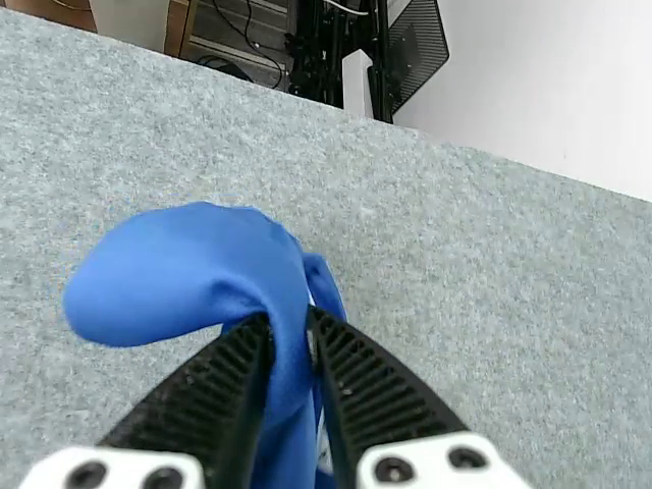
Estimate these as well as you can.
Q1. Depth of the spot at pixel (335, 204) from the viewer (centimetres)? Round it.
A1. 42 cm.

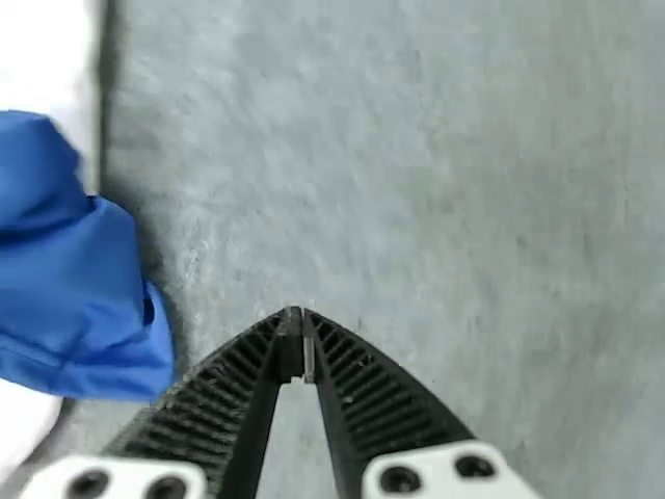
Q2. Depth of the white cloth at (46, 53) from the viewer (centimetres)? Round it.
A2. 24 cm.

